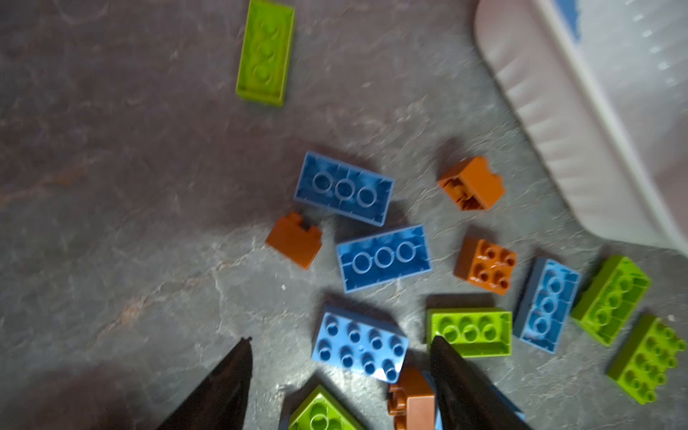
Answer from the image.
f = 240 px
If the robot grabbed at the view's centre and missed the small green brick at (476, 330), which way should the next attempt move, right or left?

Right

Is the x-value of the blue brick at (335, 185) larger than that of the small green brick at (476, 330) in the image?

No

